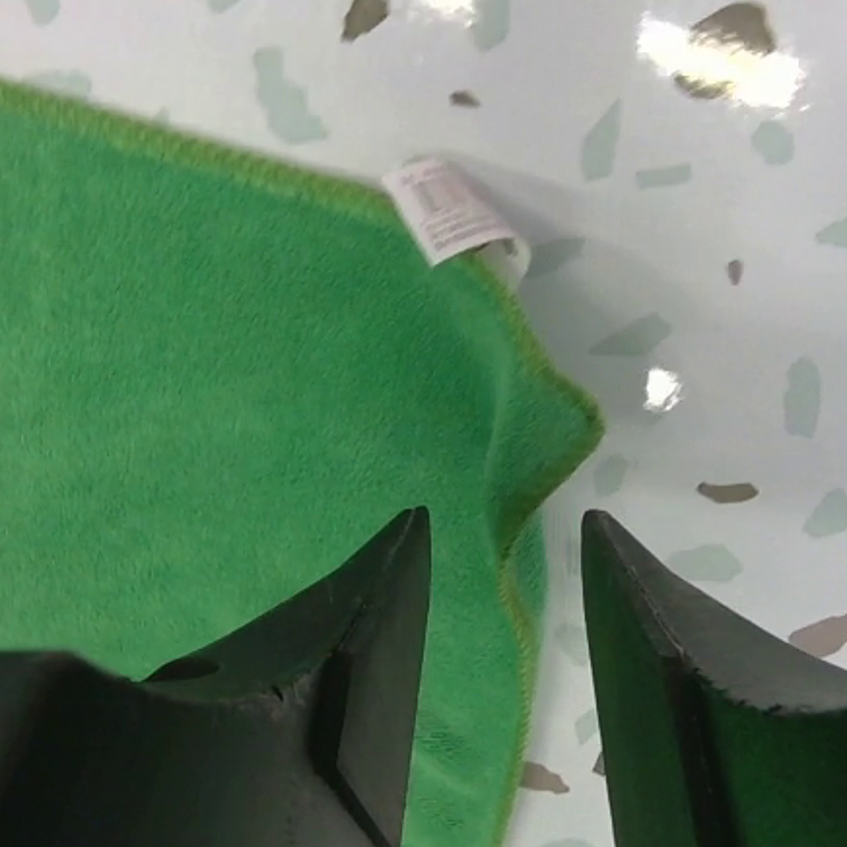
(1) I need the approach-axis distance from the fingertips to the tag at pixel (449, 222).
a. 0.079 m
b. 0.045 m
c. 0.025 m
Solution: b. 0.045 m
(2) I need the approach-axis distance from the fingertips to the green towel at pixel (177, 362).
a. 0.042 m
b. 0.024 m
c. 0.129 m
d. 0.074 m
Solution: a. 0.042 m
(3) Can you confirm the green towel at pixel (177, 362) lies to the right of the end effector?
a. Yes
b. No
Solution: b. No
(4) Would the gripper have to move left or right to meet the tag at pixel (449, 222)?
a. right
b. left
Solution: b. left
